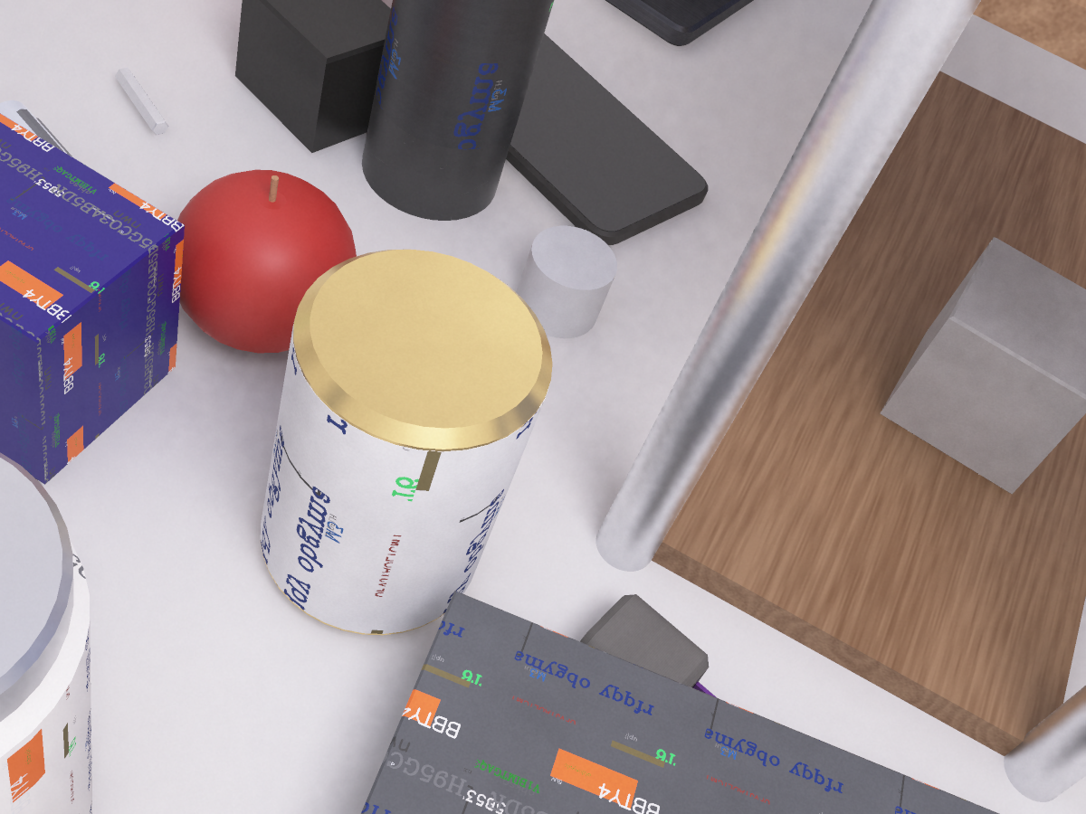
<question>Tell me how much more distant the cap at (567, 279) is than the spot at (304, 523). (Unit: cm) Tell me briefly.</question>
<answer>The front-to-back separation from the spot at (304, 523) back to the cap at (567, 279) is 12.2 centimeters.</answer>
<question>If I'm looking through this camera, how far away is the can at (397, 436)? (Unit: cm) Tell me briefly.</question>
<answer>Measured from the camera, the can at (397, 436) is 35.0 centimeters away.</answer>
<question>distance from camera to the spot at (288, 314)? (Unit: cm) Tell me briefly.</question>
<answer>Measured from the camera, the spot at (288, 314) is 45.8 centimeters away.</answer>
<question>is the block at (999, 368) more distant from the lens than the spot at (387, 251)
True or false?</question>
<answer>True</answer>
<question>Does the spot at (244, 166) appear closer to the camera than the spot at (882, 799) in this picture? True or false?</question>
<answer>False</answer>
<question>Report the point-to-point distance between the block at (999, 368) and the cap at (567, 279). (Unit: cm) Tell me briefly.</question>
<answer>The block at (999, 368) and the cap at (567, 279) sit about 16.6 centimeters from each other.</answer>
